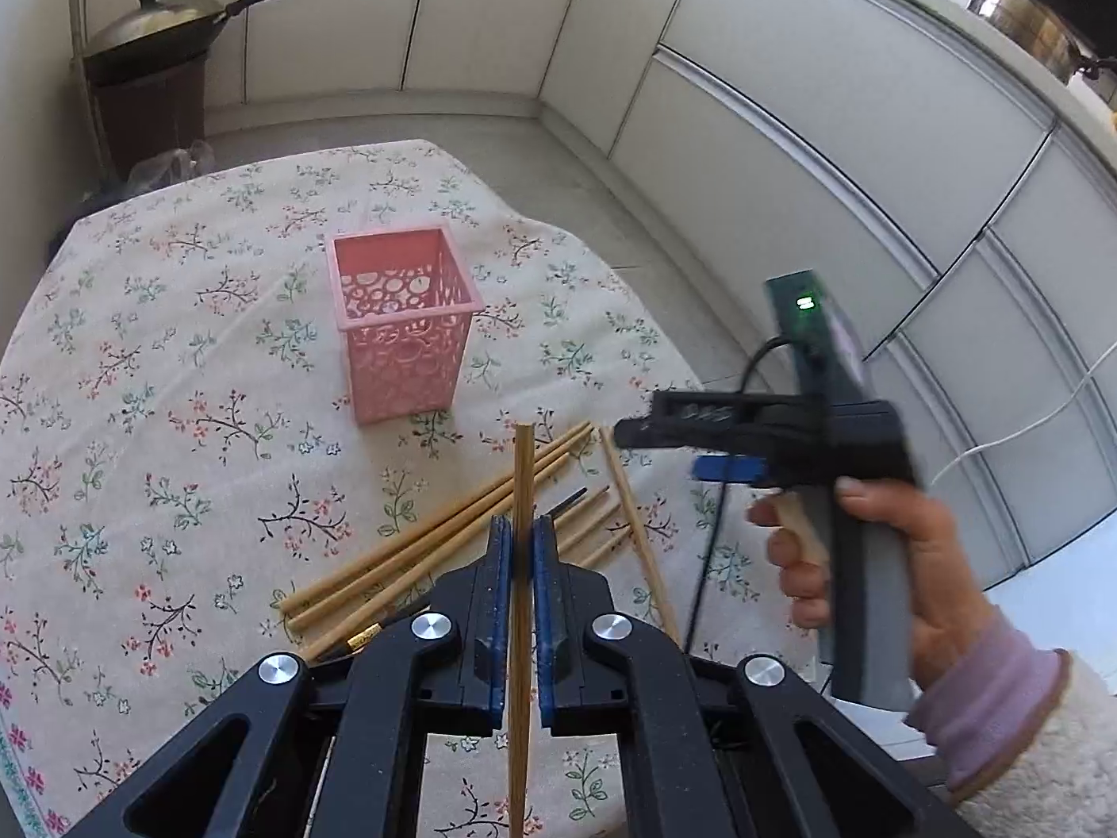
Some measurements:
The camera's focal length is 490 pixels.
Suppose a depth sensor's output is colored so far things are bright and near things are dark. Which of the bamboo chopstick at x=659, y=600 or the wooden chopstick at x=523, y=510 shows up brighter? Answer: the bamboo chopstick
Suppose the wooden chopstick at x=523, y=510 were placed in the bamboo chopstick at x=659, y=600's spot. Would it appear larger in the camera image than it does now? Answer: no
